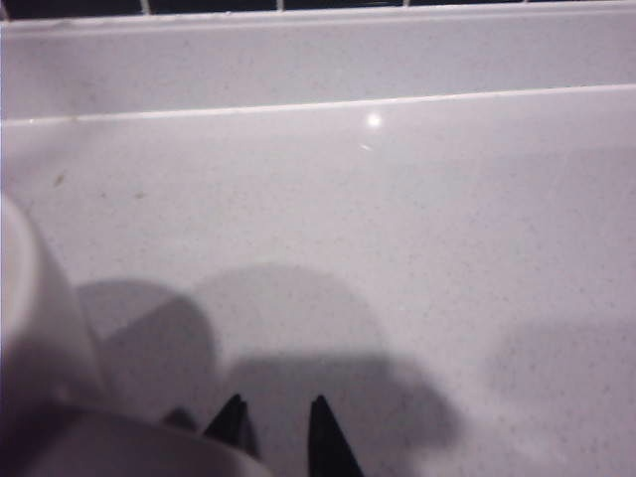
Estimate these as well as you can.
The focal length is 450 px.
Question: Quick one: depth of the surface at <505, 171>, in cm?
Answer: 25.0 centimetres

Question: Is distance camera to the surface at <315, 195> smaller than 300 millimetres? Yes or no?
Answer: Yes

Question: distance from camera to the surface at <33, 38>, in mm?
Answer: 254 millimetres

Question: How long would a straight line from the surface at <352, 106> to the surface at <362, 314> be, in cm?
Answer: 17.2 centimetres

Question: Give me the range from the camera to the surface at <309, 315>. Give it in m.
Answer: 0.177 metres

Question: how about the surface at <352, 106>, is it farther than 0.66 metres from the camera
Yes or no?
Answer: No

